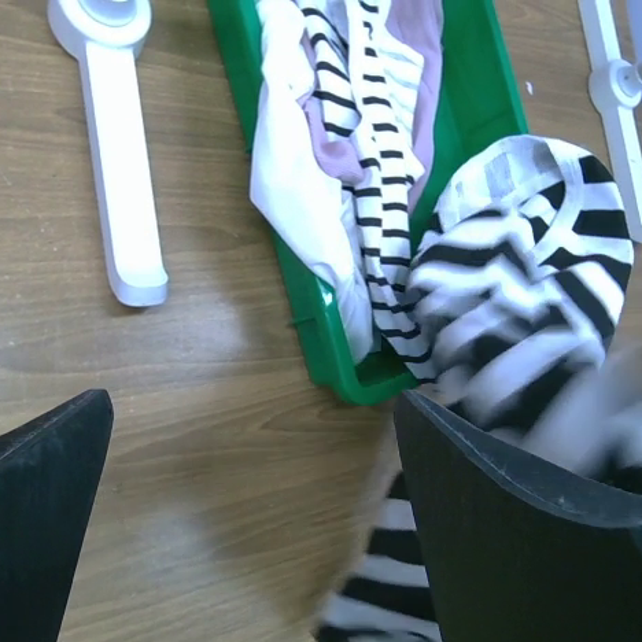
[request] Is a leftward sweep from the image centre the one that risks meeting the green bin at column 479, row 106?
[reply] no
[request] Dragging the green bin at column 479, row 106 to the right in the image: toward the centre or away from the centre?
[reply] away from the centre
